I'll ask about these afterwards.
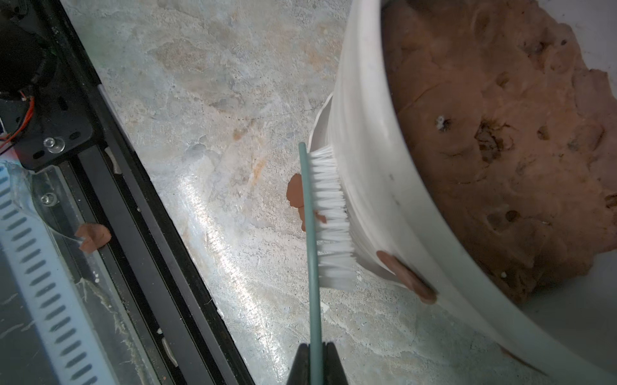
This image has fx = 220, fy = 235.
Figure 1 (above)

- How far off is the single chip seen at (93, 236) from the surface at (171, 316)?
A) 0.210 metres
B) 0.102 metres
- B
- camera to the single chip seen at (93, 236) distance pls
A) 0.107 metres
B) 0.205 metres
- B
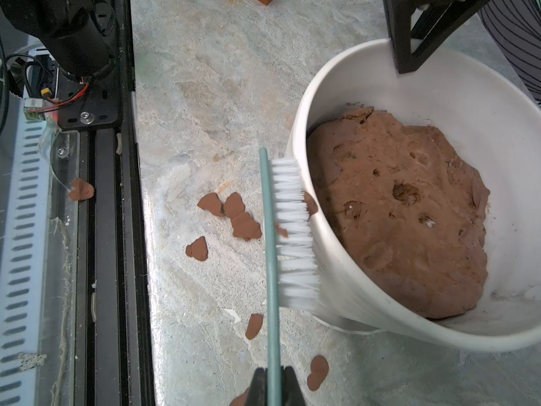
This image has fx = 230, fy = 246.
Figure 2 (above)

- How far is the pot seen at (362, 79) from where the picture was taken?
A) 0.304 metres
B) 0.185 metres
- B
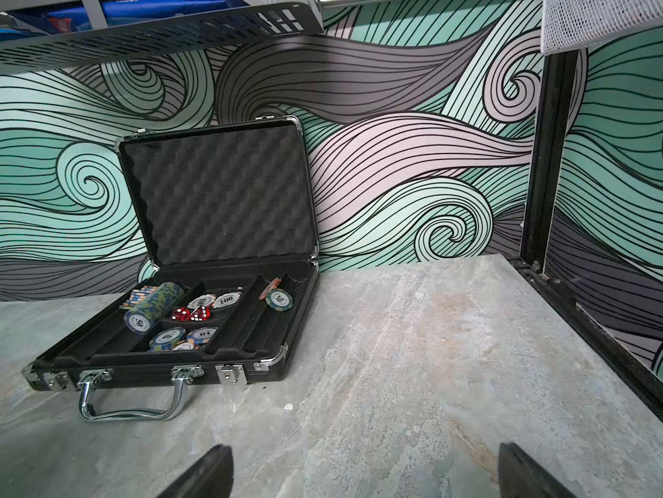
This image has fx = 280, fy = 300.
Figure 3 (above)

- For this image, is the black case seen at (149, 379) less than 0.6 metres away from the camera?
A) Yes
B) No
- A
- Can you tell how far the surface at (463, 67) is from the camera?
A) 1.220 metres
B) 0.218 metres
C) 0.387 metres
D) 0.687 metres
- C
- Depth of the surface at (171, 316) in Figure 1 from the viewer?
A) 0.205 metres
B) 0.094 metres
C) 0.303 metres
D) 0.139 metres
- A
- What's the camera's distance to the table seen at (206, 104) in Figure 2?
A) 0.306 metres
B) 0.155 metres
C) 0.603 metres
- A
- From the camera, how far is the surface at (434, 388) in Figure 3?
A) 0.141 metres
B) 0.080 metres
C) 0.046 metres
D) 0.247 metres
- D
